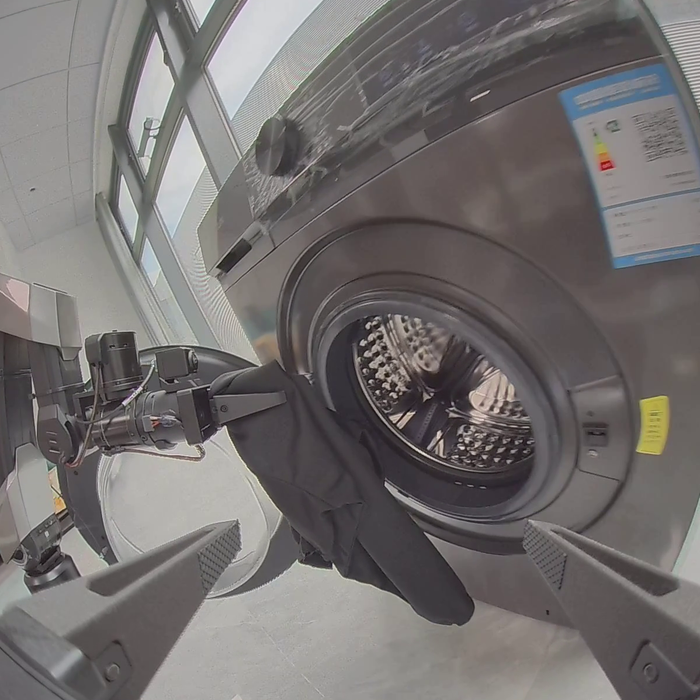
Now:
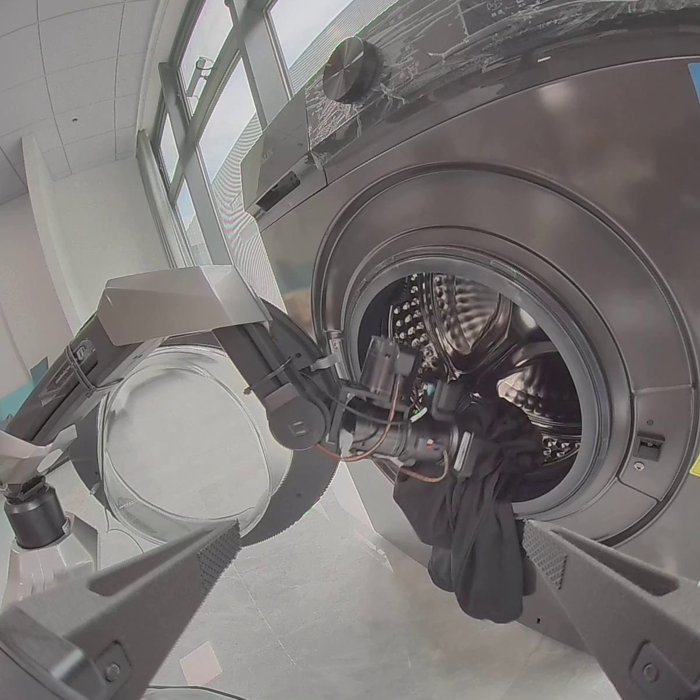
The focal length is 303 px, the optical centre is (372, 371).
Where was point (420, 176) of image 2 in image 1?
[349, 233]
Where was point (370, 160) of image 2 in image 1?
[306, 224]
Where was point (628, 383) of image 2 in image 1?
[562, 383]
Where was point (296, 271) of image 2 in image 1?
[261, 325]
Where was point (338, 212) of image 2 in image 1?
[287, 270]
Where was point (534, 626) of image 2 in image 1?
[546, 618]
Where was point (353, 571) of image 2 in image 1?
[365, 597]
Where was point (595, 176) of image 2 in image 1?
[492, 213]
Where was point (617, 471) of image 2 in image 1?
[575, 461]
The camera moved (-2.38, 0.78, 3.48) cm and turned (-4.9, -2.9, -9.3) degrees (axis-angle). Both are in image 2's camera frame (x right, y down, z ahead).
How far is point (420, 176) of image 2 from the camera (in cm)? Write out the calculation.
Match in image 1: (349, 233)
Lens distortion: too large to triangulate
Estimated depth ≈ 21.6 cm
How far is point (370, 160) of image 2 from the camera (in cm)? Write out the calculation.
Match in image 1: (306, 224)
Lens distortion: too large to triangulate
Estimated depth ≈ 23.5 cm
